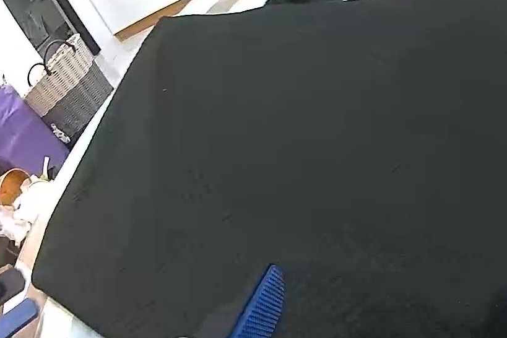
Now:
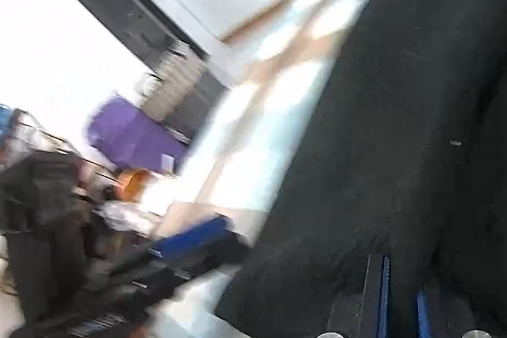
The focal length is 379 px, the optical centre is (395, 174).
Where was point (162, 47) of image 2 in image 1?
[57, 36]
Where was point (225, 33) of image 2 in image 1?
[119, 27]
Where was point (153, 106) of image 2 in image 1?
[37, 99]
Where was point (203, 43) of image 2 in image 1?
[97, 35]
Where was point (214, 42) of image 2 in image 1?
[108, 36]
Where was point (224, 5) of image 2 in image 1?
out of view
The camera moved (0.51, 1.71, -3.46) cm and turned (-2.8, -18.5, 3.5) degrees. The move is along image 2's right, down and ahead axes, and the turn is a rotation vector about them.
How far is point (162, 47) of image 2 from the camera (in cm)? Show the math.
In image 1: (57, 36)
Lens distortion: too large to triangulate
Depth ≈ 279.2 cm
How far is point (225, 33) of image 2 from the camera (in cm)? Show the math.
In image 1: (119, 27)
Lens distortion: too large to triangulate
Depth ≈ 281.1 cm
